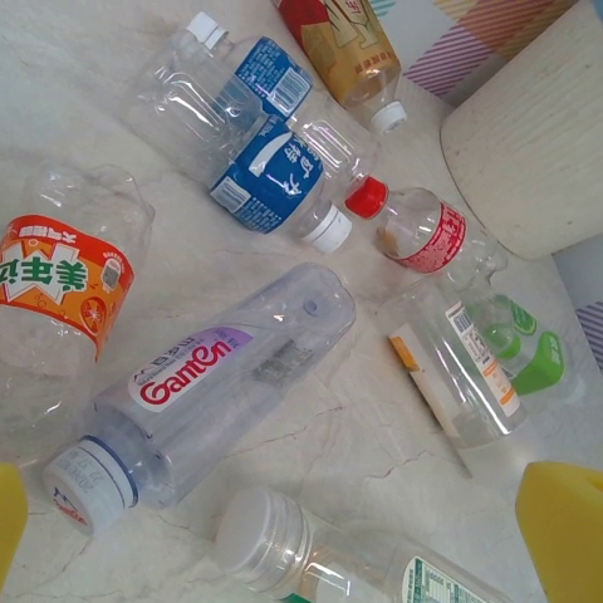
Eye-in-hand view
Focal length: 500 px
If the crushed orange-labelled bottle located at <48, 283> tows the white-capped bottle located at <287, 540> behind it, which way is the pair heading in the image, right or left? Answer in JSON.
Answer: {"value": "left"}
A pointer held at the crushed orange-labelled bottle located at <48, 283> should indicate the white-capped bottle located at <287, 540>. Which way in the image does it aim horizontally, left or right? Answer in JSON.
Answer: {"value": "right"}
